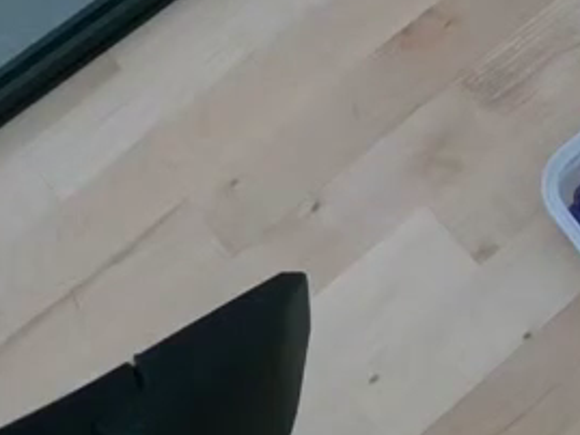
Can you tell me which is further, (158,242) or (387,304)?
(158,242)

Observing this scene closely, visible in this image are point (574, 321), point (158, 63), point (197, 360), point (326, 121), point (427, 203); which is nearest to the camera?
point (197, 360)

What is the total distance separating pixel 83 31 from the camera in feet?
1.492

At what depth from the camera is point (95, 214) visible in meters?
0.439

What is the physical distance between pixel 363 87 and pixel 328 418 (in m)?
0.190

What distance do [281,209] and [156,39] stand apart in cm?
14.0

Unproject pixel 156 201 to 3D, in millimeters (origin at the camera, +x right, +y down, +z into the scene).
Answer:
(-75, -10, 432)

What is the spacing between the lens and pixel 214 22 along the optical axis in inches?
17.78

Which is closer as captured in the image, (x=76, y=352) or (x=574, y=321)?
(x=574, y=321)

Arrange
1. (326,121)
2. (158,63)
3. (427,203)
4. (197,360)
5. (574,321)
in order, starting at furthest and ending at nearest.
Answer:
1. (158,63)
2. (326,121)
3. (427,203)
4. (574,321)
5. (197,360)

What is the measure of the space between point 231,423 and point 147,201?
0.361 metres

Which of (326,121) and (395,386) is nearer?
(395,386)

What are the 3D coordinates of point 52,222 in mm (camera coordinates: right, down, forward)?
(-134, 2, 444)

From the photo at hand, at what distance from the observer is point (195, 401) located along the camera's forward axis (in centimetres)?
7.2

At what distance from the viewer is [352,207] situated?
401 mm

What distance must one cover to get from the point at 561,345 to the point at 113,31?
0.328 m

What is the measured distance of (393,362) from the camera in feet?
1.229

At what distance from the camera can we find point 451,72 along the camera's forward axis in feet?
1.332

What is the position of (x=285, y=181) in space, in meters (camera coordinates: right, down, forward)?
(-0.001, -0.021, 0.415)

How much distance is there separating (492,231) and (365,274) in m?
0.075

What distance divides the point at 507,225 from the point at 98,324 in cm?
23.5

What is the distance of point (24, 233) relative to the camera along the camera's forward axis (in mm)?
447

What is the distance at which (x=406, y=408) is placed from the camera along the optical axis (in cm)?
36.7
